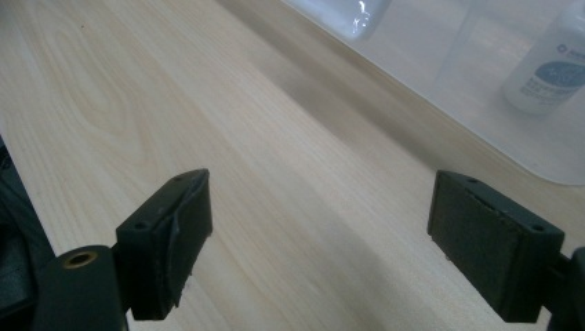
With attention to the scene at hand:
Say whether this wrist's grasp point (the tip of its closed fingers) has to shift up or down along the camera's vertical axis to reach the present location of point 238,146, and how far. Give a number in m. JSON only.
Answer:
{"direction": "up", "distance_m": 0.020}

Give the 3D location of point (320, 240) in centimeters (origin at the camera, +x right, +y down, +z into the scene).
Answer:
(1.5, 3.7, 14.9)

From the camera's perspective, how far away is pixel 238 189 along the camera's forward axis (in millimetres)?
165

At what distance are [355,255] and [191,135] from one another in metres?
0.118

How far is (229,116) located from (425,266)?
5.37 inches

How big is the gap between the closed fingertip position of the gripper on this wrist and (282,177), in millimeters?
55

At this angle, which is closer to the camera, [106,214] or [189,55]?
[106,214]

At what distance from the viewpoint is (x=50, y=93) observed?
209 mm

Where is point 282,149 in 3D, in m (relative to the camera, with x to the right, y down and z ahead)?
(-0.005, -0.010, 0.173)

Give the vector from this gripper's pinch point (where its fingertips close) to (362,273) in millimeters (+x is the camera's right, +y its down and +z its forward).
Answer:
(24, 42, 29)

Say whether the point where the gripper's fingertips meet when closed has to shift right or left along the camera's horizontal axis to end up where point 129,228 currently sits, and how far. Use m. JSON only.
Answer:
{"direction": "left", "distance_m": 0.044}

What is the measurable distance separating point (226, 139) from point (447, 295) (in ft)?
0.458

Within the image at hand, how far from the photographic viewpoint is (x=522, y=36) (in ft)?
0.646

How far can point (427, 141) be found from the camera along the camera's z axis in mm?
168

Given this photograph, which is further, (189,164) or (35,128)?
(35,128)

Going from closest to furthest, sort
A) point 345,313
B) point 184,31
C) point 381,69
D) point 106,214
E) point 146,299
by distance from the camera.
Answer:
point 146,299, point 345,313, point 106,214, point 381,69, point 184,31

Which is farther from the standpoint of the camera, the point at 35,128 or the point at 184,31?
the point at 184,31

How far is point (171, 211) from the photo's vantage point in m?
0.072

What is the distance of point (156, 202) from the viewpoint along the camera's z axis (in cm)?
7.6

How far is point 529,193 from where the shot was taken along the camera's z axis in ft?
0.495

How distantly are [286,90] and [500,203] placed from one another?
14.3cm

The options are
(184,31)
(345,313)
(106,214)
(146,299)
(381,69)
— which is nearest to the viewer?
(146,299)

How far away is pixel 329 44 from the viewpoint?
20.6cm

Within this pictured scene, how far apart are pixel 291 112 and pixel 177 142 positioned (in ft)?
0.236

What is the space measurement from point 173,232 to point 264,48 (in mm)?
171

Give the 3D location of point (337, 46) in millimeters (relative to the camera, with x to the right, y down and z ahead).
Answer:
(32, -83, 205)

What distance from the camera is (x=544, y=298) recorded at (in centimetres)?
6.5
